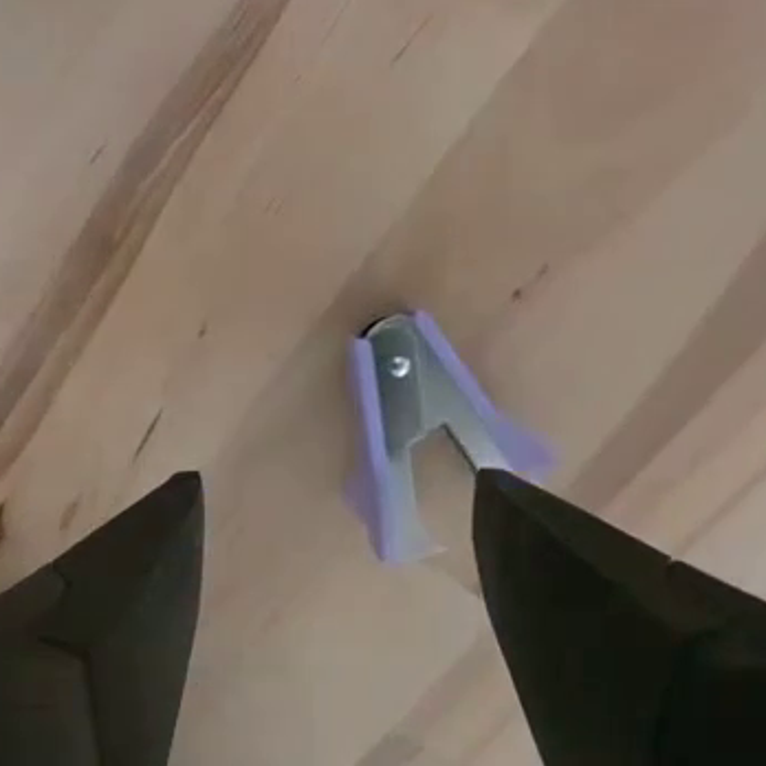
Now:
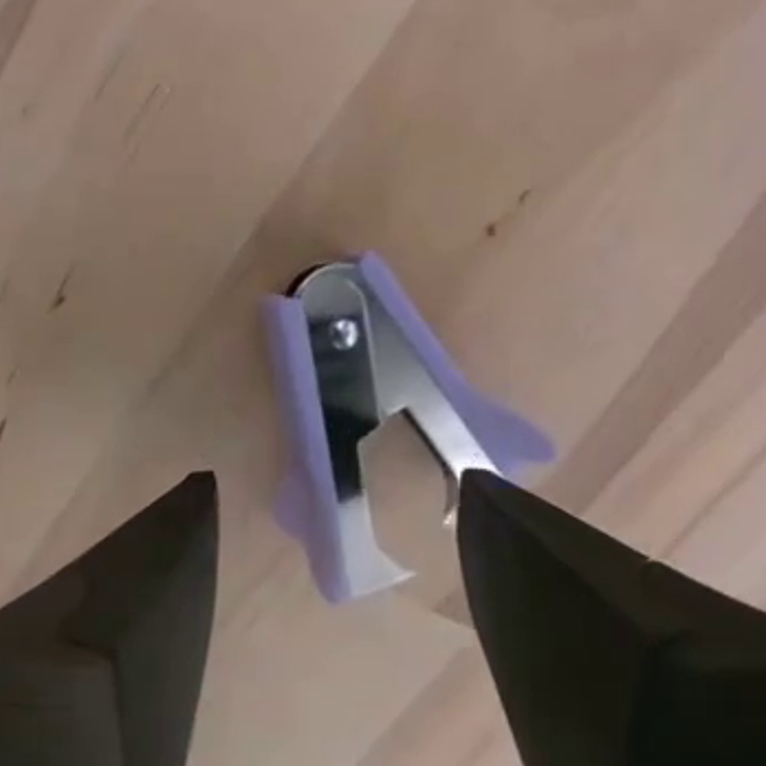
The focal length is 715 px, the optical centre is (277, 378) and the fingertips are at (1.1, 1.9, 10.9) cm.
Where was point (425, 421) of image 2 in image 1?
[460, 434]
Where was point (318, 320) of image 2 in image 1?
[381, 355]
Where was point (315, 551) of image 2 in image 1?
[373, 525]
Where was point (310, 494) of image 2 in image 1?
[371, 482]
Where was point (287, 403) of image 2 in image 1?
[356, 415]
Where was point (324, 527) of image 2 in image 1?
[380, 507]
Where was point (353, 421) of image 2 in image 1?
[404, 431]
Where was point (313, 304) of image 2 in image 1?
[378, 344]
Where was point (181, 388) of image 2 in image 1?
[281, 399]
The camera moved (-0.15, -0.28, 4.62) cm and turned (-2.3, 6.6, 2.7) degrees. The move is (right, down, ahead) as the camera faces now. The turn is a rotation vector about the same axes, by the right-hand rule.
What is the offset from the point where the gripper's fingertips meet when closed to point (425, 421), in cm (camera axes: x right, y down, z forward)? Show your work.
Match in image 1: (460, 434)
Lens distortion: small
With the camera's turn undone = (460, 434) rotated by (2.3, -6.6, -2.7) degrees = (376, 398)
Shift in x = 376 - 425 = -49 px
Pixels from centre = 376 - 277 = 99 px
Depth = (focal length × move right - pixels from centre × move ahead) / shift = (715 × (-0.15) - 99 × 4.62) / (-49) = (-107.25 - 457.38) / (-49) = -564.63 / (-49) = 11.5 cm
Right of the camera = (x - centre x) × depth / focal length = (425 - 277) × 11.5 / 715 = 2.4 cm
Down from the camera = (y - centre y) × depth / focal length = (421 - 378) × 11.5 / 715 = 0.7 cm
Offset = (right, down, depth) - fingertips = (2.4, 0.7, 11.5) - (1.1, 1.9, 10.9) = (1.3, -1.2, 0.6) cm
Between the fingers? maybe
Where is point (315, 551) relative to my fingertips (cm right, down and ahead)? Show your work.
Match in image 1: (373, 525)
Lens distortion: small
With the camera's turn undone = (373, 525) rotated by (2.3, -6.6, -2.7) degrees = (296, 491)
Shift in y = 491 - 551 = -60 px
Pixels from centre = 491 - 378 = 113 px
Depth = (focal length × move down - pixels from centre × move ahead) / shift = (715 × (-0.28) - 113 × 4.62) / (-60) = (-200.2 - 522.06) / (-60) = -722.26 / (-60) = 12.0 cm
Right of the camera = (x - centre x) × depth / focal length = (315 - 277) × 12.0 / 715 = 0.6 cm
Down from the camera = (y - centre y) × depth / focal length = (551 - 378) × 12.0 / 715 = 2.9 cm
Offset = (right, down, depth) - fingertips = (0.6, 2.9, 12.0) - (1.1, 1.9, 10.9) = (-0.5, 1.0, 1.1) cm
Between the fingers? maybe
